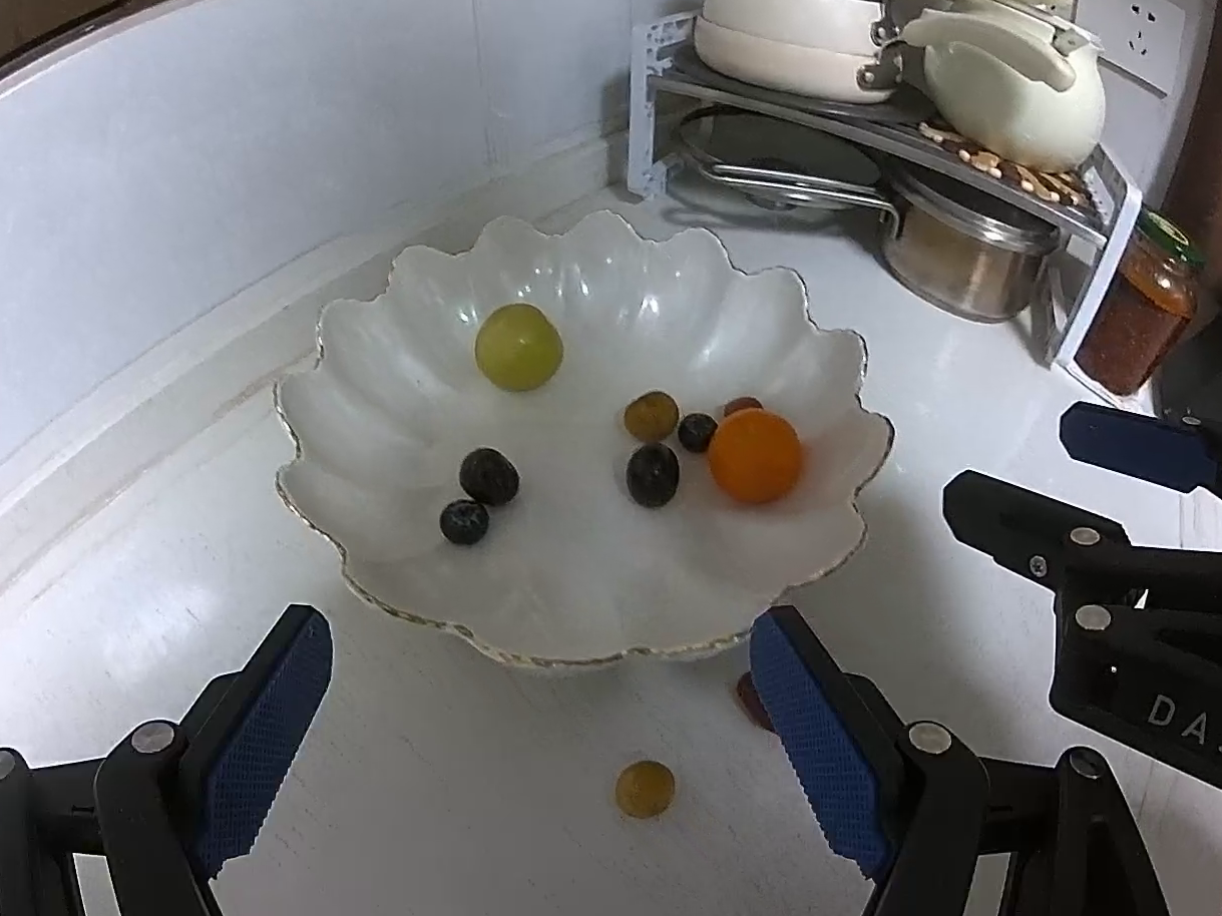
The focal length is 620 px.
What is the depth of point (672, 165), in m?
0.516
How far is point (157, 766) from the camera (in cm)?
6.3
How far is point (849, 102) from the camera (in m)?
0.365
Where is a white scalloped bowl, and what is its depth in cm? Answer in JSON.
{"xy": [577, 578], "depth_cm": 26.9}
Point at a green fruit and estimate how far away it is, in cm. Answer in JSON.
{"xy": [516, 343], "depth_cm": 31.6}
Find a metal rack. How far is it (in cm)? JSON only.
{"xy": [667, 62], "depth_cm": 42.7}
